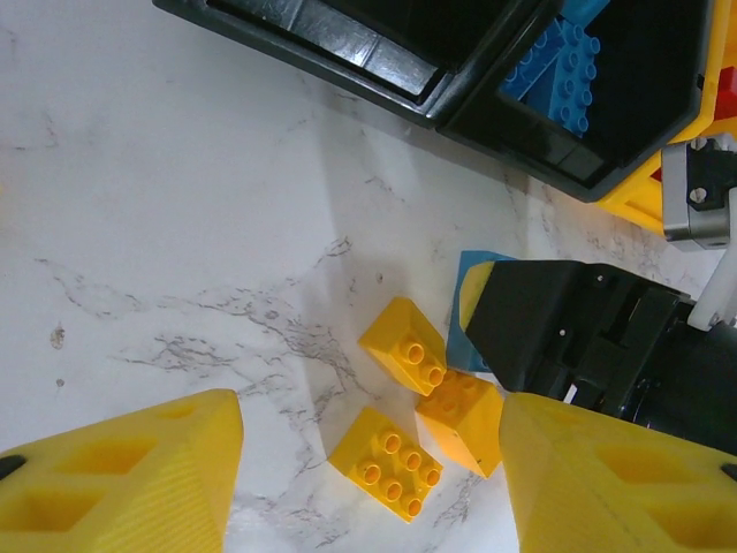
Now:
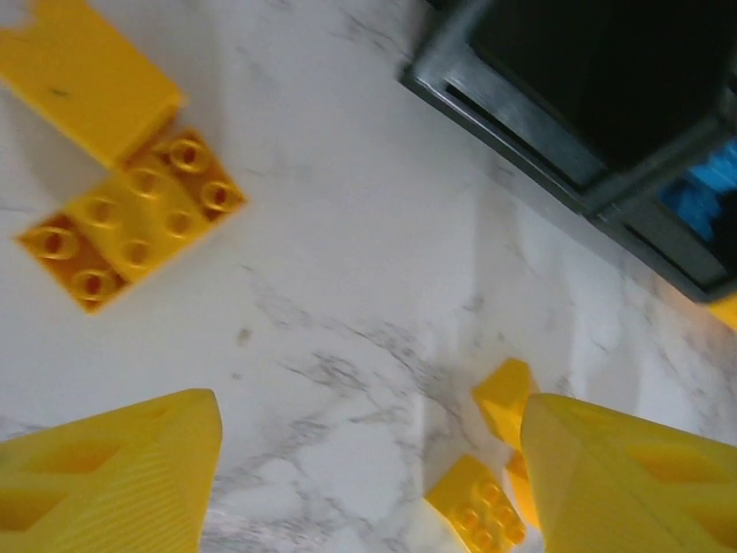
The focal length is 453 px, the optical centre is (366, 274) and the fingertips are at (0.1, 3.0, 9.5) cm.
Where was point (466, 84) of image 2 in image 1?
[253, 5]
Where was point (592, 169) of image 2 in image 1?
[426, 76]
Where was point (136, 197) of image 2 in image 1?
out of view
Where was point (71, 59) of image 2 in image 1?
out of view
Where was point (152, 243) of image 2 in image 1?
out of view
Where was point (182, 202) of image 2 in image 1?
out of view
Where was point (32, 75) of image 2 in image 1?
out of view
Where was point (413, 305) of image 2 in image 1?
[267, 263]
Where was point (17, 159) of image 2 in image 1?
out of view
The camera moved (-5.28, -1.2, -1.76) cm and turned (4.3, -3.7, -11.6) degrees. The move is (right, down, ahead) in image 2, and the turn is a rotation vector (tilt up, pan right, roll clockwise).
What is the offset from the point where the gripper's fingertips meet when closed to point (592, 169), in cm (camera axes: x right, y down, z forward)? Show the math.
Match in image 1: (426, 76)
Lens distortion: small
Corrected for the turn = (426, 76) rotated by (-4.3, 3.7, 11.6) degrees = (489, 131)
Shift in x = 489 - 592 = -103 px
Pixels from centre = 489 - 366 = 123 px
Depth = (focal length * move right - pixels from centre * move ahead) / shift = (453 * (-5.28) - 123 * (-1.76)) / (-103) = (-2391.84 - (-216.48)) / (-103) = -2175.36 / (-103) = 21.1 cm
Right of the camera = (x - centre x) * depth / focal length = (592 - 366) * 21.1 / 453 = 10.5 cm
Down from the camera = (y - centre y) * depth / focal length = (169 - 274) * 21.1 / 453 = -4.9 cm
From the fingertips = (right, down, depth) - fingertips = (10.5, -4.9, 21.1) - (0.1, 3.0, 9.5) = (10.4, -7.9, 11.6) cm
If I closed now, would that point be between the fingertips? no
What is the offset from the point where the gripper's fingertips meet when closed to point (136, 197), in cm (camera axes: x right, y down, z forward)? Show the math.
Match in image 1: out of view, so can't triangulate
Depth: about 14.2 cm
Right of the camera = (x - centre x) * depth / focal length = (136 - 366) * 14.2 / 453 = -7.2 cm
Down from the camera = (y - centre y) * depth / focal length = (197 - 274) * 14.2 / 453 = -2.4 cm
From the fingertips = (right, down, depth) - fingertips = (-7.2, -2.4, 14.2) - (0.1, 3.0, 9.5) = (-7.3, -5.4, 4.7) cm
If I closed now, would that point be between the fingertips? no
